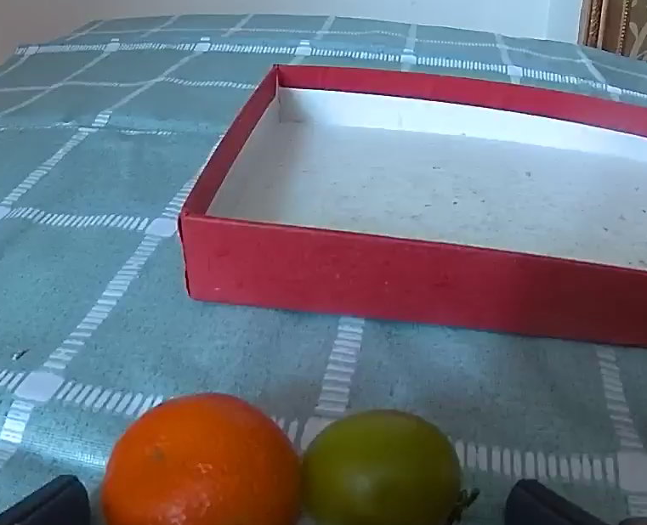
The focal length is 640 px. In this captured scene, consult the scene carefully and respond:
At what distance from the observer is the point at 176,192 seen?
11.53 inches

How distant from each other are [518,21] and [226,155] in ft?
2.594

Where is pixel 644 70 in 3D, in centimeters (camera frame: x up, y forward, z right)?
(21.0, 58.8, 33.6)

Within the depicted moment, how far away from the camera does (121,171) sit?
0.314 meters

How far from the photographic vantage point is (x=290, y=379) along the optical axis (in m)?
0.189

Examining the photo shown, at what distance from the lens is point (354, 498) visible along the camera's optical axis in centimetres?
12.3

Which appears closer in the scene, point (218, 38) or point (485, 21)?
point (218, 38)

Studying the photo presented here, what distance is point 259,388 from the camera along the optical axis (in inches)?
7.25

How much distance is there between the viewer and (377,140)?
340 mm

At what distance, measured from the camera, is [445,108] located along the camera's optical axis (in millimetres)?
349

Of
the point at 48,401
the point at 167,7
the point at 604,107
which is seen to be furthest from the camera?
the point at 167,7

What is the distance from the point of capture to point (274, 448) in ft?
0.413

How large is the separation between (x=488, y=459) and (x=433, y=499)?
0.044 meters

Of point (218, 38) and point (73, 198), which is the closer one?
point (73, 198)

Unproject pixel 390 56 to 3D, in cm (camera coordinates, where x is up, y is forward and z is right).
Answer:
(17.7, 52.3, 5.8)

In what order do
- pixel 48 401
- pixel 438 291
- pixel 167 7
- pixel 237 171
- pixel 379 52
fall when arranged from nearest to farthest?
pixel 48 401, pixel 438 291, pixel 237 171, pixel 379 52, pixel 167 7

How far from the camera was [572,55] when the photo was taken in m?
0.594

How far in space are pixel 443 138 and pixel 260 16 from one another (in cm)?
39.9

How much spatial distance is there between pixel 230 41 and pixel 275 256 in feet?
1.370

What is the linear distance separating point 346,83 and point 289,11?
0.568 m

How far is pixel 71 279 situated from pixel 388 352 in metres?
0.123

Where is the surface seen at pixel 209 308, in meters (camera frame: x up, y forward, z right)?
(-0.016, 0.217, -0.039)
